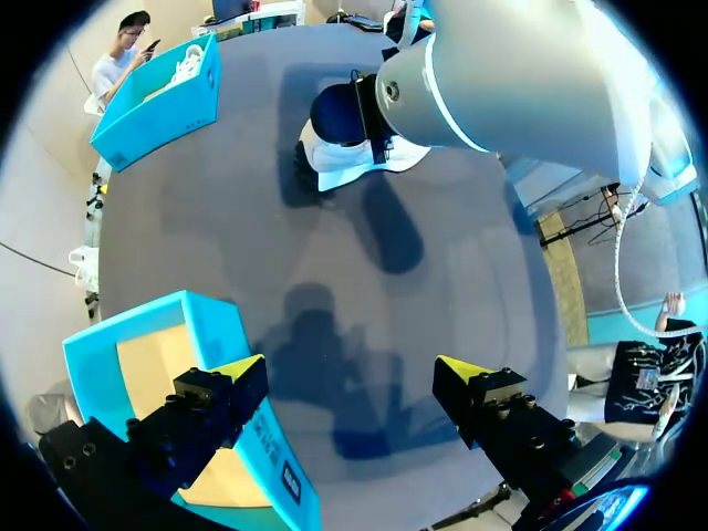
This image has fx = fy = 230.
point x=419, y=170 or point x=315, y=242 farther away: point x=419, y=170
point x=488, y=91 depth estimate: 7.9 cm
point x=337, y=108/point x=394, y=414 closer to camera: point x=337, y=108
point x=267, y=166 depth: 36.7 cm
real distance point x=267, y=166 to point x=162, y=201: 22.3 cm
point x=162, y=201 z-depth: 32.3 cm
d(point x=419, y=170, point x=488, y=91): 35.1 cm
